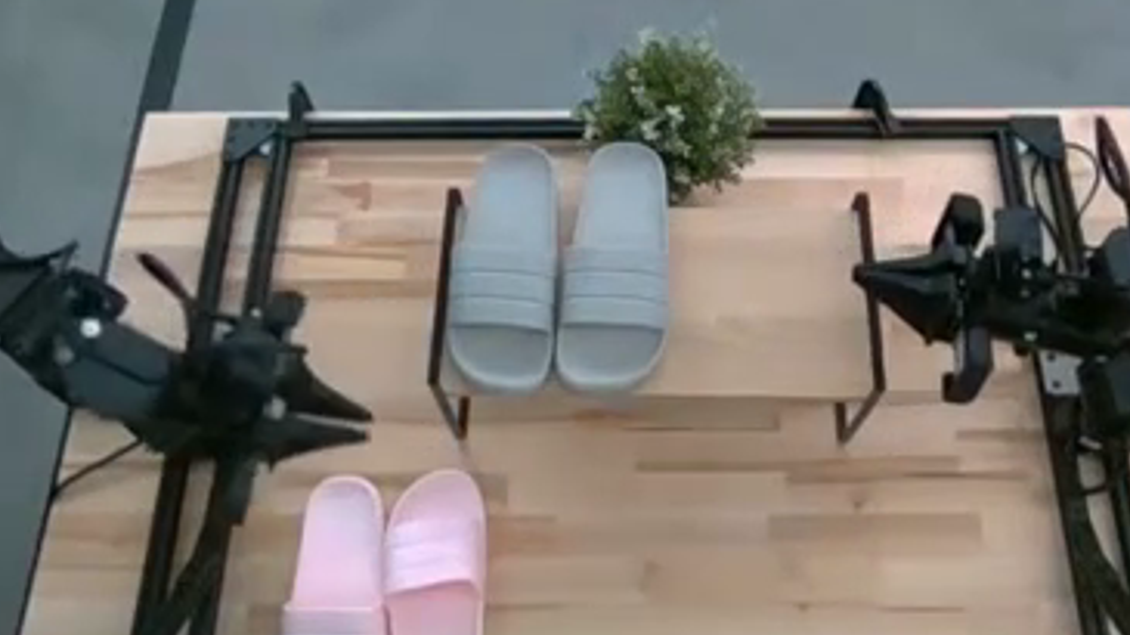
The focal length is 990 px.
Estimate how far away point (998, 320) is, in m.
0.740
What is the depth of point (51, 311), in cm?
70.7
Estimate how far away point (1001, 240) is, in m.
0.700
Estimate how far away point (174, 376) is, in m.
0.728
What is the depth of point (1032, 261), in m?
0.688
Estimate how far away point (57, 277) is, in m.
0.723
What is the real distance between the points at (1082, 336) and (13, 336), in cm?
77.7
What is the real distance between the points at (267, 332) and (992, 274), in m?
0.540
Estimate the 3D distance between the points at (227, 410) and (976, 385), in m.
0.539
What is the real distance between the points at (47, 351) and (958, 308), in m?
0.662
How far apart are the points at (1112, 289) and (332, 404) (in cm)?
58.6
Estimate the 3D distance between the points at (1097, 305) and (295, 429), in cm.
59.6
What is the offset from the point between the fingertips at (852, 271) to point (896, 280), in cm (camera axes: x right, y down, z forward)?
2.9, 0.7, -1.8
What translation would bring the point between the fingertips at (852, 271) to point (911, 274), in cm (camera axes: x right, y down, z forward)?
4.5, 0.2, -0.2
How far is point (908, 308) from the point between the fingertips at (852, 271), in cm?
5.1
